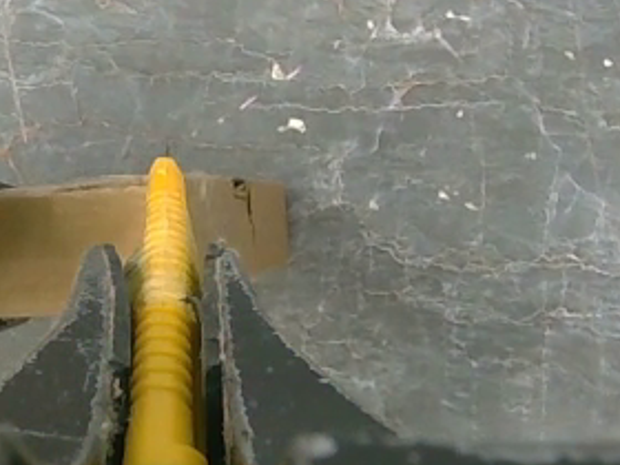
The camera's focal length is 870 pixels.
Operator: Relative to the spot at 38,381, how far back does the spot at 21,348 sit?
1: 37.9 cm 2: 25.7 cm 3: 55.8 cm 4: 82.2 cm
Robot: 2
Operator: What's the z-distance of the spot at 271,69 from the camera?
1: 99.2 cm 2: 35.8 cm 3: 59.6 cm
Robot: 2
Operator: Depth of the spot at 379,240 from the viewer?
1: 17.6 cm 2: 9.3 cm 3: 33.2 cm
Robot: 3
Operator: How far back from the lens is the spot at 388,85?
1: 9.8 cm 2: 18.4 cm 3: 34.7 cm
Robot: 3
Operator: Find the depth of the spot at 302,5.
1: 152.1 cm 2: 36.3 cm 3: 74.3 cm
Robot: 2
